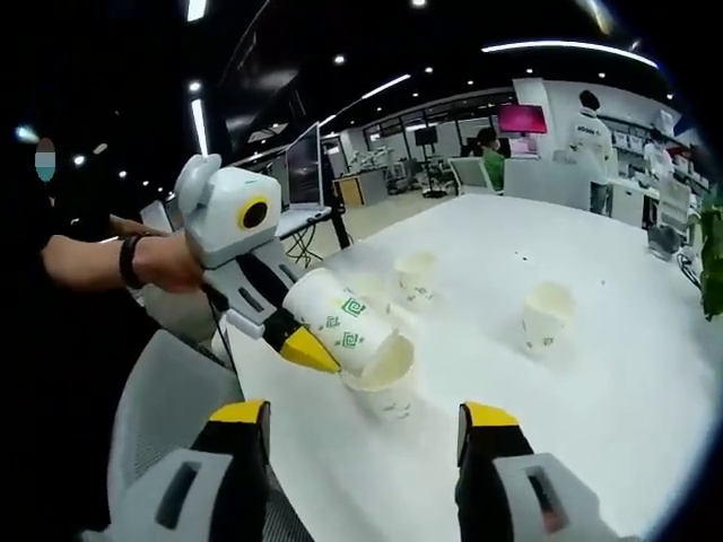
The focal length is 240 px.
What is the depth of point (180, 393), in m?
0.232
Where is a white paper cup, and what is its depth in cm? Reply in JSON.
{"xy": [415, 270], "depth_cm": 36.6}
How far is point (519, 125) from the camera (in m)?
1.669
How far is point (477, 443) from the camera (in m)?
0.068
